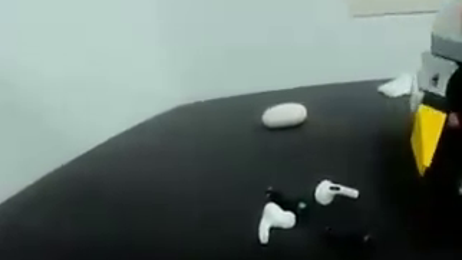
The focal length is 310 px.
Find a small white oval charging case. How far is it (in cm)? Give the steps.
Location: (284, 115)
Edges: (261, 115), (306, 115)
Size in the image = 306 - 261 = 45 px
Actual size: about 6.2 cm
Depth = focal length * actual size / size in the image = 310 * 6.2 / 45 = 42.7 cm
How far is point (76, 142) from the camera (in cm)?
56.8
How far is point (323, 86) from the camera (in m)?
0.60
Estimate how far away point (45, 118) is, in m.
0.51
